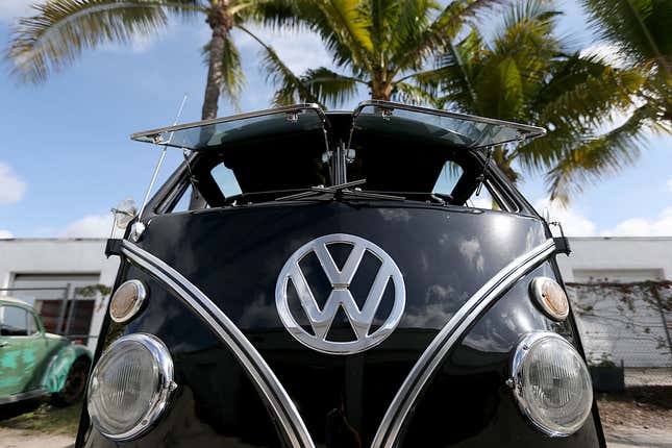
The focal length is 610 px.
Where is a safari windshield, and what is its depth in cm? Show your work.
Location: (338, 151)
Edge pixels: (134, 139), (541, 132)
Apparent size = √((541 - 134)² + (139 - 132)²) = 407 px
Physical size ≈ 150.0 cm
Distance from the camera = focal length · physical size / apparent size = 610 · 150.0 / 407 = 224.8 cm
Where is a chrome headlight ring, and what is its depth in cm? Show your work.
Location: (123, 378)
Edge pixels: (107, 438), (152, 334)
Apparent size = √((152 - 107)² + (438 - 334)²) = 113 px
Physical size ≈ 24.9 cm
Distance from the camera = focal length · physical size / apparent size = 610 · 24.9 / 113 = 134.4 cm
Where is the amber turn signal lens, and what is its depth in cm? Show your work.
Location: (549, 297)
Edge pixels: (534, 277), (566, 318)
Apparent size = √((566 - 534)² + (318 - 277)²) = 52 px
Physical size ≈ 12.6 cm
Distance from the camera = focal length · physical size / apparent size = 610 · 12.6 / 52 = 147.8 cm
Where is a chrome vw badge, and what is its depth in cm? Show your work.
Location: (340, 296)
Edge pixels: (275, 292), (405, 300)
Apparent size = √((405 - 275)² + (300 - 292)²) = 130 px
Physical size ≈ 29.7 cm
Distance from the camera = focal length · physical size / apparent size = 610 · 29.7 / 130 = 139.4 cm
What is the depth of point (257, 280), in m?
1.442
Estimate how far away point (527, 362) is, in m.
1.344
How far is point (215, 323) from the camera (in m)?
1.387
